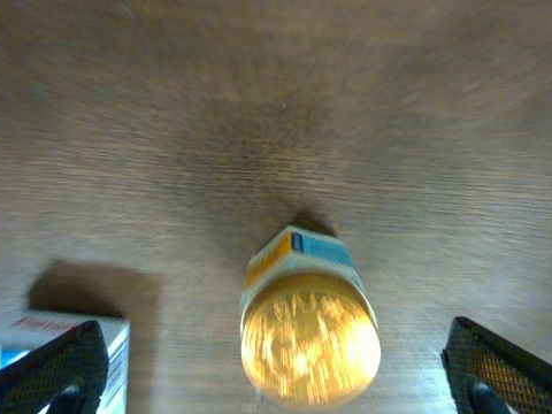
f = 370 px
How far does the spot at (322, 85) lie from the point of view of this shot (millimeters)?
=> 143 mm
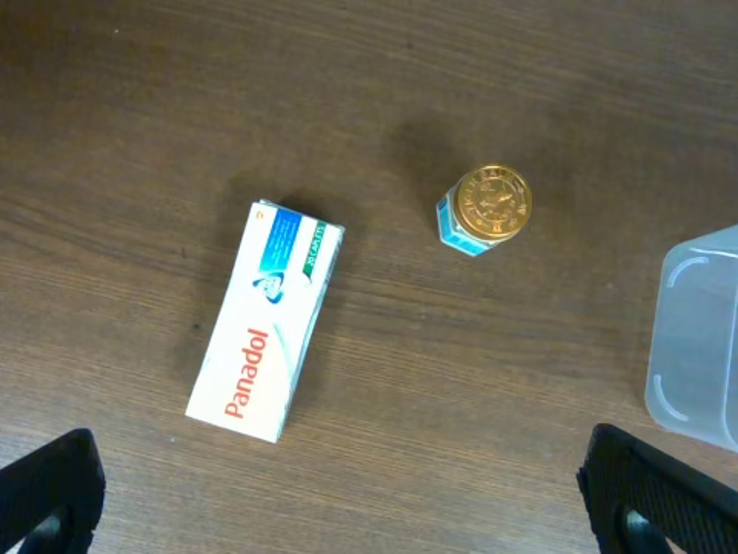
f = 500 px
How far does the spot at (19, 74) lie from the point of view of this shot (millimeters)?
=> 298 mm
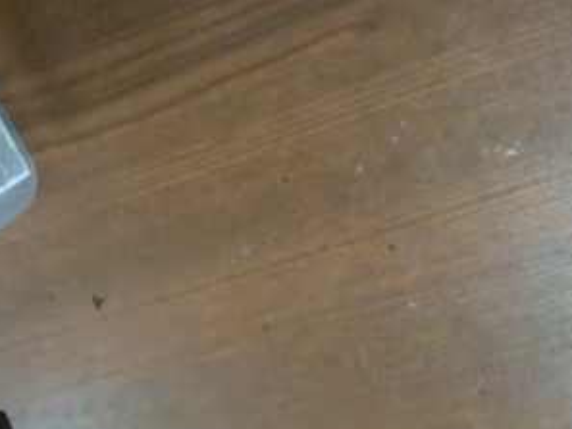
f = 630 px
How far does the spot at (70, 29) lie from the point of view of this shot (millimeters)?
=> 227 mm
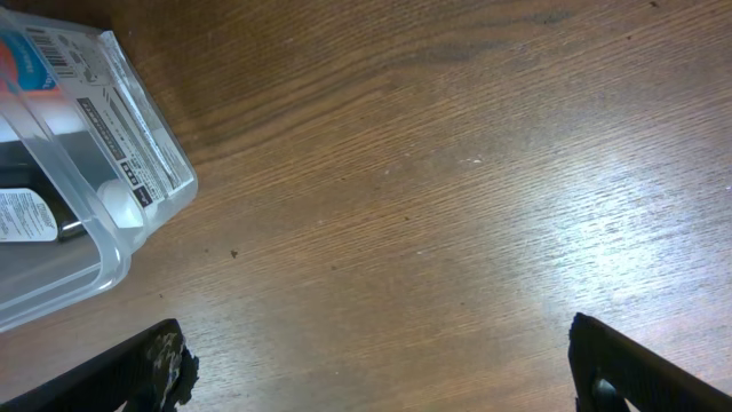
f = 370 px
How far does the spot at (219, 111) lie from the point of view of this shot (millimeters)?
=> 228 mm
